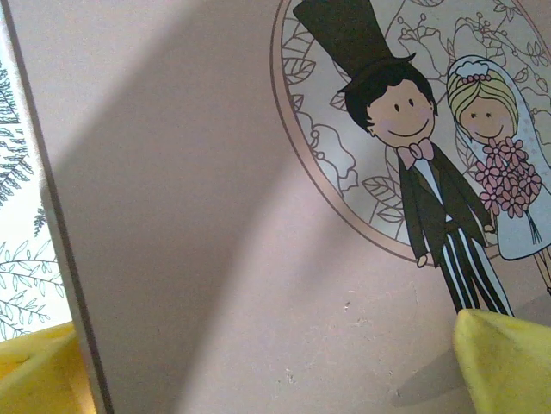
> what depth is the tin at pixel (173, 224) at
8.7 centimetres
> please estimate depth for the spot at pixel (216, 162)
9.2 centimetres
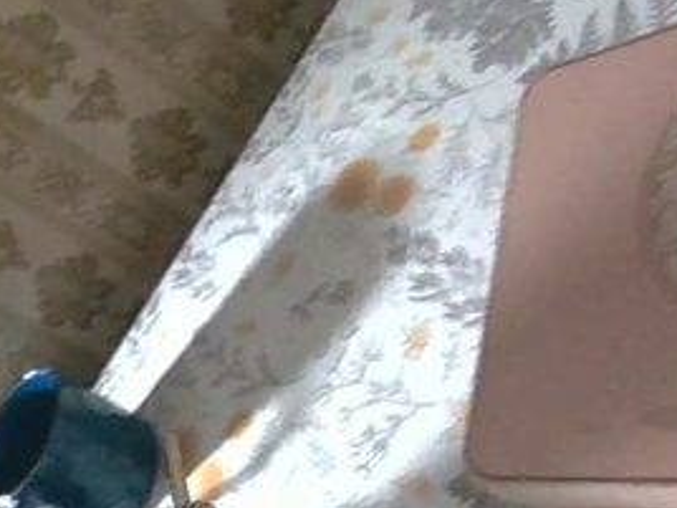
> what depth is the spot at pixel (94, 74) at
74.8 centimetres
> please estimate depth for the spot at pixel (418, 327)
53.0 centimetres
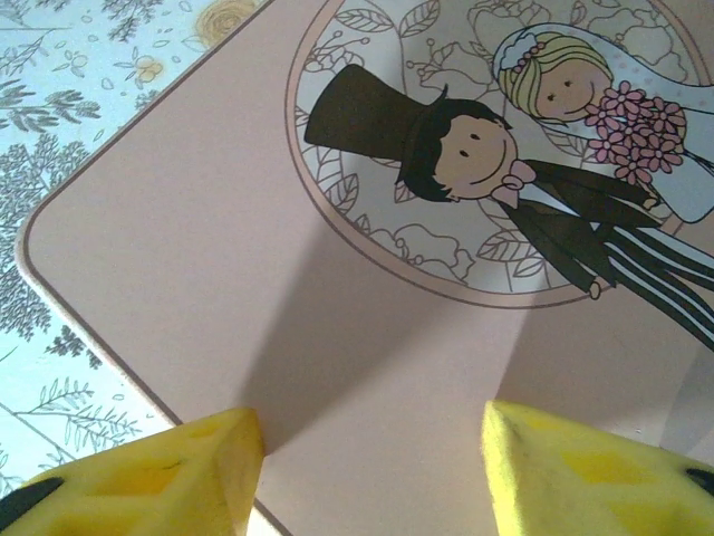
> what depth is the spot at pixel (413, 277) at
10.4 centimetres
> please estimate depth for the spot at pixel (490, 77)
11.9 centimetres
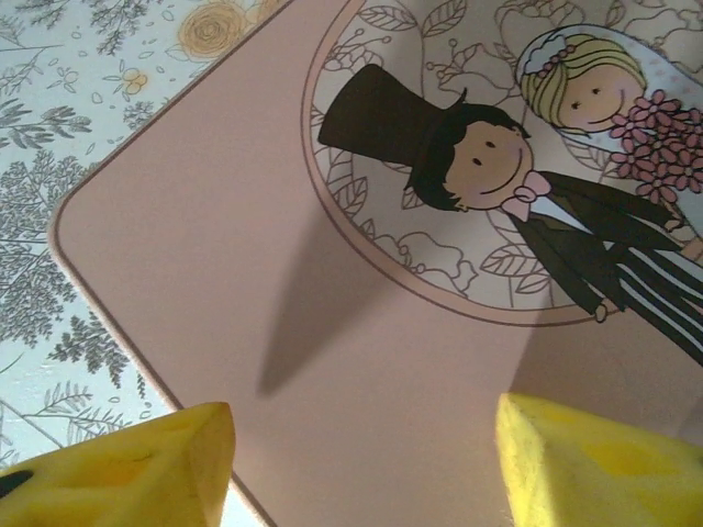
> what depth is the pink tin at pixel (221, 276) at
11.1 centimetres
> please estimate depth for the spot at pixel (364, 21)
12.7 centimetres
